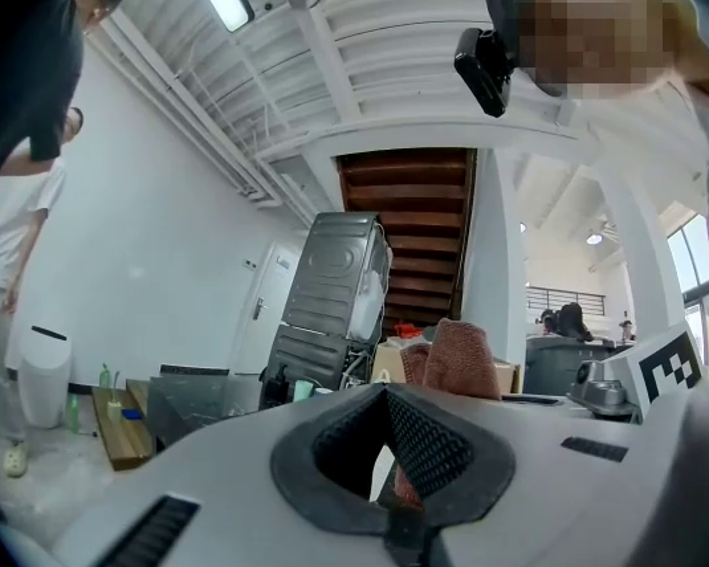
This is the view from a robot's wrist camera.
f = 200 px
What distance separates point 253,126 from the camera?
around 1.65 meters
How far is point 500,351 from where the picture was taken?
around 0.80 meters
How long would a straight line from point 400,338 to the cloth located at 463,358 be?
around 0.91 meters
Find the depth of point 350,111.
around 1.31 meters
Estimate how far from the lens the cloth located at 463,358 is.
around 0.13 meters
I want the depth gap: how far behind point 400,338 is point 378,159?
around 0.74 meters
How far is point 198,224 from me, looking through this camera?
around 1.91 meters
